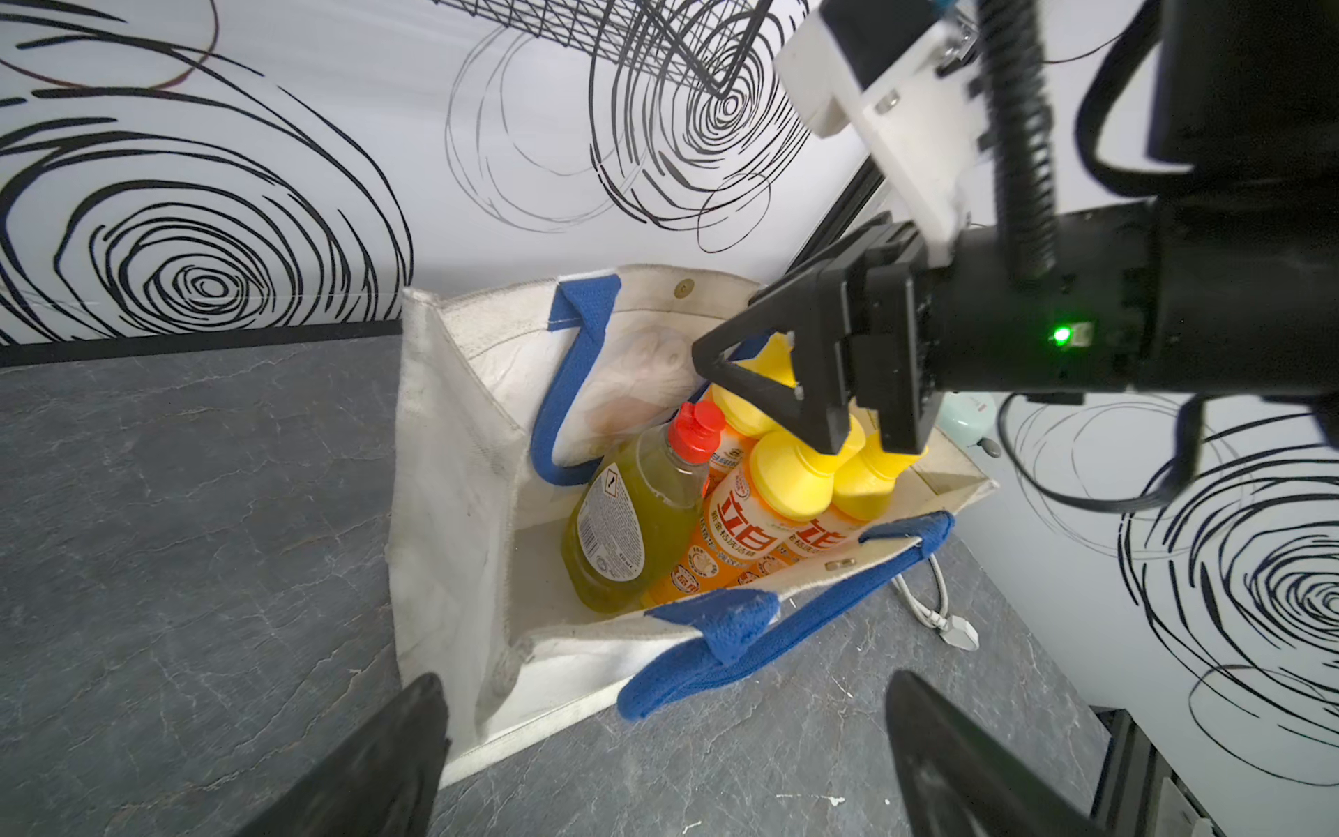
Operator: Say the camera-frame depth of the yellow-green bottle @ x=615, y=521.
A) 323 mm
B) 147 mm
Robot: A
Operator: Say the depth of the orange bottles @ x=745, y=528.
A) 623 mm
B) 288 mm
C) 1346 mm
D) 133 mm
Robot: B
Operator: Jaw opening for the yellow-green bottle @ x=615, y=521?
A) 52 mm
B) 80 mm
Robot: B
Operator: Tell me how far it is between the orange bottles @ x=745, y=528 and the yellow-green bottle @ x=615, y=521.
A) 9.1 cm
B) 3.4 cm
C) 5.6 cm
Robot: A
